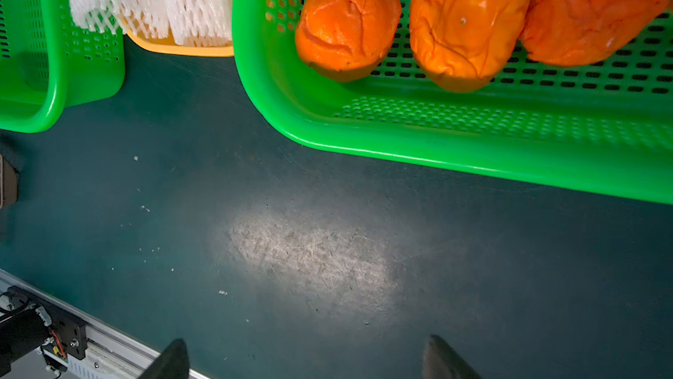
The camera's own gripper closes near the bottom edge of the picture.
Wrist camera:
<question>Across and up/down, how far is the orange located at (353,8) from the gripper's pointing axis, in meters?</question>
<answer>0.032 m right / 0.099 m up</answer>
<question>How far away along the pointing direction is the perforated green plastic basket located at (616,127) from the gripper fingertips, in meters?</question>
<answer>approx. 0.111 m</answer>
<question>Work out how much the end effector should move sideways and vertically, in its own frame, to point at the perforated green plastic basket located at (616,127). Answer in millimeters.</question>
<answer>184 mm right / 41 mm up</answer>
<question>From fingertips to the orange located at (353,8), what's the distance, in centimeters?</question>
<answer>approx. 18.4 cm</answer>
